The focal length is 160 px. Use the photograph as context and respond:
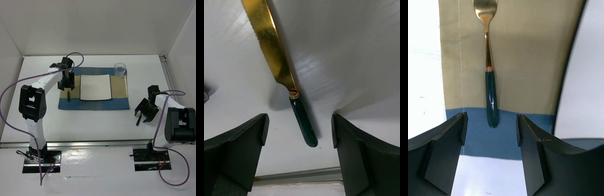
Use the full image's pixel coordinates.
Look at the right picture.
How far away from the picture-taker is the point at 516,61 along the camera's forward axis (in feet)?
0.610

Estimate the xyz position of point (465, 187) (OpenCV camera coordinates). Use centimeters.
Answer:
(-8.1, 17.7, 31.0)

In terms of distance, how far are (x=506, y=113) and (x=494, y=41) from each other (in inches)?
3.74

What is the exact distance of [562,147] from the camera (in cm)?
7.5

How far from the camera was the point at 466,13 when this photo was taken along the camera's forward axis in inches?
6.36

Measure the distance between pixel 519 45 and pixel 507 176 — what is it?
0.233 meters

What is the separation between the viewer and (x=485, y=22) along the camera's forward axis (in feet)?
0.543

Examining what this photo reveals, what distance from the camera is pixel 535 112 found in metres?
0.219

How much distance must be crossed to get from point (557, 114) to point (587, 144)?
2.63 inches

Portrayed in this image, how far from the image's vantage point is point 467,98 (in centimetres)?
20.9

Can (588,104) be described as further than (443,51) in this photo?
Yes

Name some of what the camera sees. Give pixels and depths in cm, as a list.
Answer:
- fork (488, 61): 18.5 cm

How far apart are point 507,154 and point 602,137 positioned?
14.1cm

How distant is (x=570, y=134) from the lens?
0.738 ft

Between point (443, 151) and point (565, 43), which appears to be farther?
point (565, 43)

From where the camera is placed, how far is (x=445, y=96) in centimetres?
20.8

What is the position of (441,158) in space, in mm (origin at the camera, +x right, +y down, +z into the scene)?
(-38, 35, 91)

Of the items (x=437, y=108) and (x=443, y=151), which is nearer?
(x=443, y=151)
